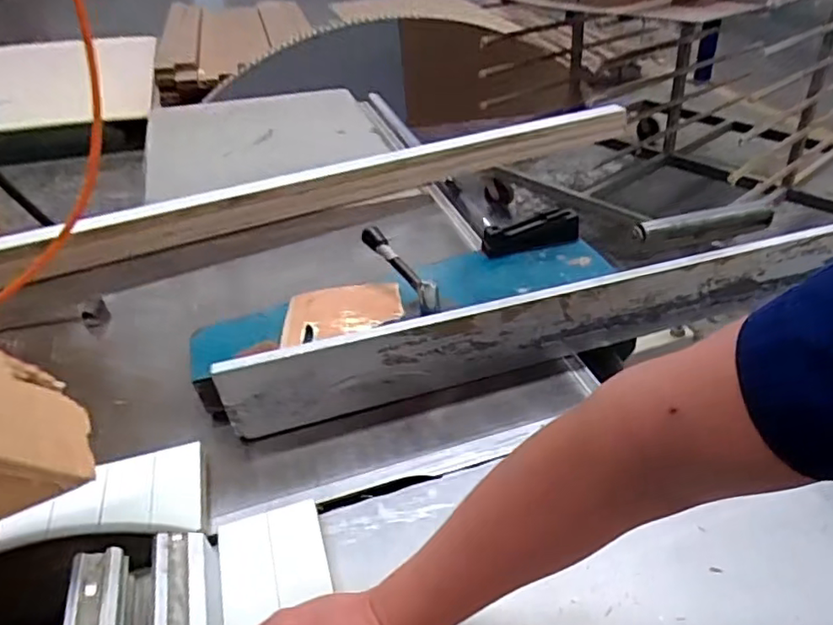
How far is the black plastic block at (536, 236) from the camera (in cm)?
80.8
